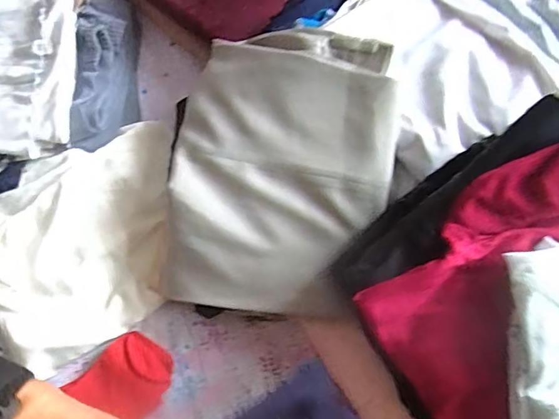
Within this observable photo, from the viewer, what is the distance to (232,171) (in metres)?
0.565

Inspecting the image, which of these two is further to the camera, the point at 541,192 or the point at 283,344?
the point at 283,344

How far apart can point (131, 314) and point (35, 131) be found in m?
0.254

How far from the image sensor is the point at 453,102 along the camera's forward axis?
0.571 m

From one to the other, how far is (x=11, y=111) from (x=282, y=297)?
1.354ft

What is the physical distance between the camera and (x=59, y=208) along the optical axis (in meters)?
0.617

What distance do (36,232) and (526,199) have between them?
0.550 meters

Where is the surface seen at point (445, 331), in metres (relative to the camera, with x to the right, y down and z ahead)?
(0.146, 0.107, 0.432)

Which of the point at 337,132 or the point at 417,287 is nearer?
the point at 417,287

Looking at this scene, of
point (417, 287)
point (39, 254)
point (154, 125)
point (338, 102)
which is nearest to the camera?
point (417, 287)

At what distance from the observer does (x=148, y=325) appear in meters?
0.596

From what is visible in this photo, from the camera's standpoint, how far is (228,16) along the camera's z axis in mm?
644

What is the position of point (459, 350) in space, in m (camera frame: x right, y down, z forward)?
(0.159, 0.125, 0.434)

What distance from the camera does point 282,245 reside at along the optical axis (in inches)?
21.06

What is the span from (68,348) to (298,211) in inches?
12.23

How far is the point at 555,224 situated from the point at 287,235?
258mm

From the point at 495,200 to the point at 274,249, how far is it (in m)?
0.227

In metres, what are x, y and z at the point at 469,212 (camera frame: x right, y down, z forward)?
(0.164, 0.003, 0.425)

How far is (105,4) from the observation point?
683 mm

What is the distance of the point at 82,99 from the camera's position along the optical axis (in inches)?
25.27

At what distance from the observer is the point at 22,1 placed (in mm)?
641

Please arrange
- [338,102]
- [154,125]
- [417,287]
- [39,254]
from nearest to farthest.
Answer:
[417,287] → [338,102] → [39,254] → [154,125]
